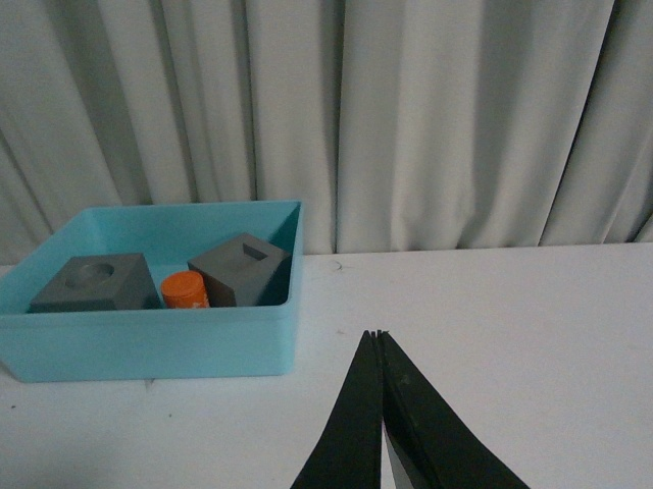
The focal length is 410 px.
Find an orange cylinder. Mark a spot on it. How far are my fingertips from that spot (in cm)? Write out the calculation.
Where the fingertips would meet: pixel (358, 340), depth: about 10.0 cm
Orange cylinder: pixel (182, 289), depth: about 43.6 cm
Ahead = object depth - fingertip depth = 43.6 - 10.0 = 33.6 cm
Right of the fingertips: about -16.3 cm
Down from the fingertips: about 2.1 cm
Distance = sqrt(ahead^2 + right^2 + down^2) = sqrt(33.6^2 + (-16.3)^2 + 2.1^2) = 37.4 cm
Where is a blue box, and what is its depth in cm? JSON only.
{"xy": [263, 338], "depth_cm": 39.8}
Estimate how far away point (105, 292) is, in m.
0.43
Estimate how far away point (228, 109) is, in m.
0.50
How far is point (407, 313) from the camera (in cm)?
51.7
